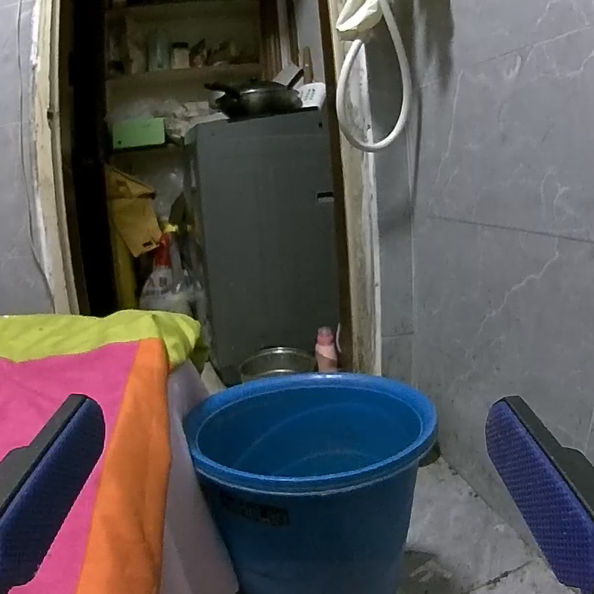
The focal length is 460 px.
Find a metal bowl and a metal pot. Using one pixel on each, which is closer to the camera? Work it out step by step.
Metal bowl: pixel (270, 361), depth ≈ 132.9 cm
Metal pot: pixel (250, 99), depth ≈ 149.6 cm
Depths: 132.9 < 149.6
Answer: metal bowl
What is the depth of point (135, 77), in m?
2.004
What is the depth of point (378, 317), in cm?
109.0
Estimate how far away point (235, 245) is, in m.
1.355
